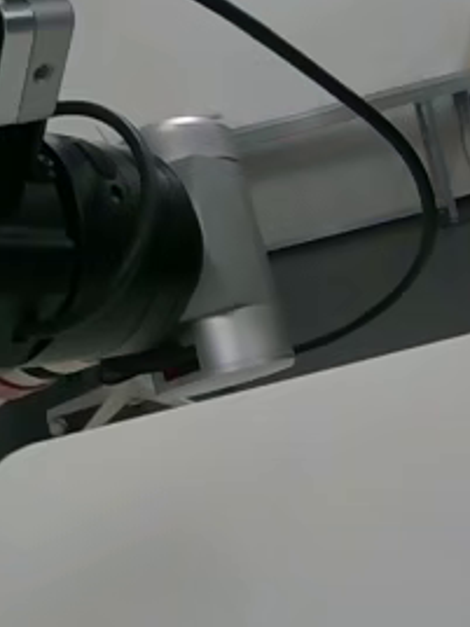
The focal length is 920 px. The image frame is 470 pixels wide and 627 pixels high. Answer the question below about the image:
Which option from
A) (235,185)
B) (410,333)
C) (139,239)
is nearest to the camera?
(139,239)

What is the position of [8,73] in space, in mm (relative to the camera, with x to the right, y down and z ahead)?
(-63, -67, 253)

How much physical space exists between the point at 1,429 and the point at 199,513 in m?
2.940

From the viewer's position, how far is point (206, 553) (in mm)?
883

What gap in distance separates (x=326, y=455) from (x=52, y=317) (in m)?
0.730

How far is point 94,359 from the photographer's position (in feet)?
1.198

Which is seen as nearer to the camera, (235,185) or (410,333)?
(235,185)

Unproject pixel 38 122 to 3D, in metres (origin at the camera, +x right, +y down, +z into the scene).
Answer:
(-0.061, -0.060, 0.284)

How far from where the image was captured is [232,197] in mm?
402

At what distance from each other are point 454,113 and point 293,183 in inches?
40.32

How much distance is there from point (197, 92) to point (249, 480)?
427.6cm

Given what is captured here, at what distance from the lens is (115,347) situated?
36.5 centimetres

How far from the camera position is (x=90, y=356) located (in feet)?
1.190

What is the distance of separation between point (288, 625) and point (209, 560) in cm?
14.7

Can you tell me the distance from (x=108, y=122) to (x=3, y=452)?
10.914ft

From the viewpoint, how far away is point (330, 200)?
5233 mm

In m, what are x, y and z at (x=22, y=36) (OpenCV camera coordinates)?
(-0.058, -0.076, 0.247)

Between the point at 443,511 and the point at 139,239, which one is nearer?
the point at 139,239

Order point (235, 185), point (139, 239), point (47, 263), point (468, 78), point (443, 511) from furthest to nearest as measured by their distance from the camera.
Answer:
point (468, 78) → point (443, 511) → point (235, 185) → point (139, 239) → point (47, 263)

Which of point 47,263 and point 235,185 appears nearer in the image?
point 47,263

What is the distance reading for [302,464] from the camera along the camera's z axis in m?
1.009

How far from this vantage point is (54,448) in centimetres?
126.6

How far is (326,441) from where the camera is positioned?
1045mm
